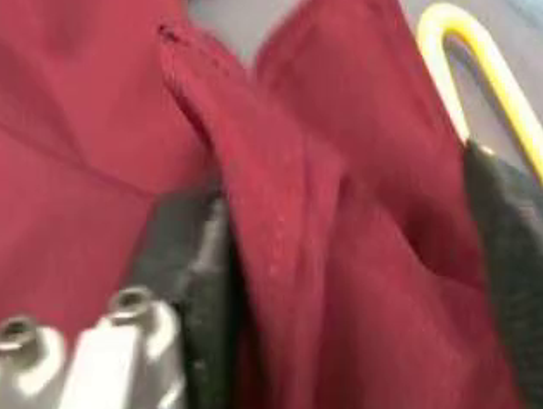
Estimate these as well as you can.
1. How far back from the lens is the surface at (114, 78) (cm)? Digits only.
17.6
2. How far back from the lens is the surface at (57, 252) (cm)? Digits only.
14.5
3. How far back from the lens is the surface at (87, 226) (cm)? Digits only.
15.1
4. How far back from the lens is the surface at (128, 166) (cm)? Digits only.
16.6
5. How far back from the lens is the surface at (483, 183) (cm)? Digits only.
12.7
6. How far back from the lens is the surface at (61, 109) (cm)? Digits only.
17.2
